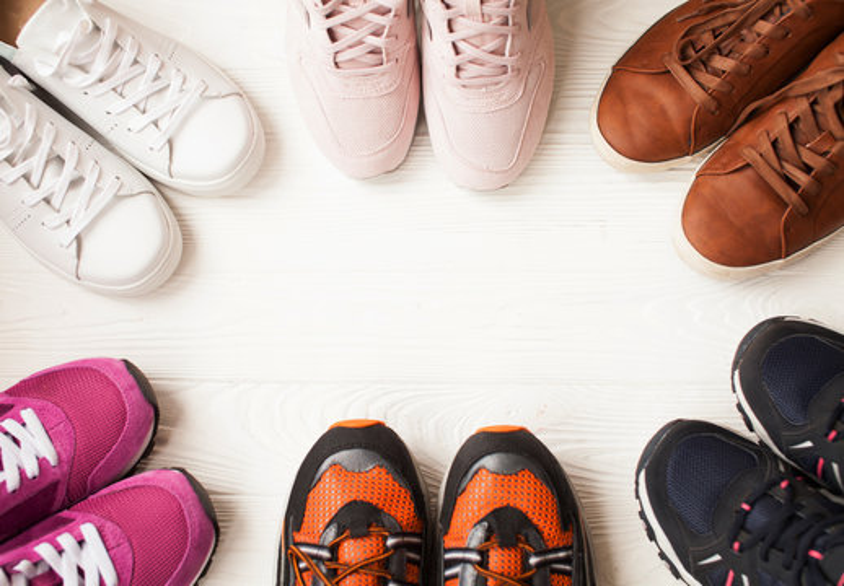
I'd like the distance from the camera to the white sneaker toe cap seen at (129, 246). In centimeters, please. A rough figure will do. 58 cm
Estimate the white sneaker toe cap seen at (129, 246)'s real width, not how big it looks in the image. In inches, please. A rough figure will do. 4 in
